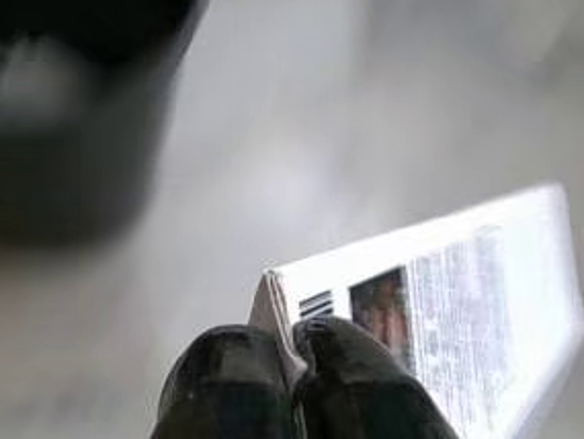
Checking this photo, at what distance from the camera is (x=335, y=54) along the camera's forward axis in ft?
3.363

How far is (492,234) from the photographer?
191mm

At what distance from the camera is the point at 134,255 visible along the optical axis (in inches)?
33.39

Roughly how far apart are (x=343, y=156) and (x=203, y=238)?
0.615 feet

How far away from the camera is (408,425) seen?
0.228ft

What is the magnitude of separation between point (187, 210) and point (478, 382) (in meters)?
0.726

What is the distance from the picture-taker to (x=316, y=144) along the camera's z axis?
3.095 ft

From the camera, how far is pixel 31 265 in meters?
0.825

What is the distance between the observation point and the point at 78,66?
885 mm

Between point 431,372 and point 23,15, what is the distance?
2.607 ft

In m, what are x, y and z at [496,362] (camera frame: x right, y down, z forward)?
(0.044, 0.031, 0.181)

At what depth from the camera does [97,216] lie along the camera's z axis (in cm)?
78.7

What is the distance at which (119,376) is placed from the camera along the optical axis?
2.576 feet

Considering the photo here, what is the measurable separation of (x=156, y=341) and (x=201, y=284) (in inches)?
3.01

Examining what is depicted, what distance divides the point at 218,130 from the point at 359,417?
881 mm

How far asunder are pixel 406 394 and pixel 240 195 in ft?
2.710

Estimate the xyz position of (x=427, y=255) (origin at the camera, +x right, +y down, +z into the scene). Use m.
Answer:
(0.026, 0.007, 0.163)

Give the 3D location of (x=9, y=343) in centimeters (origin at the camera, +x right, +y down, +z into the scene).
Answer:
(-27.7, 12.0, 78.5)
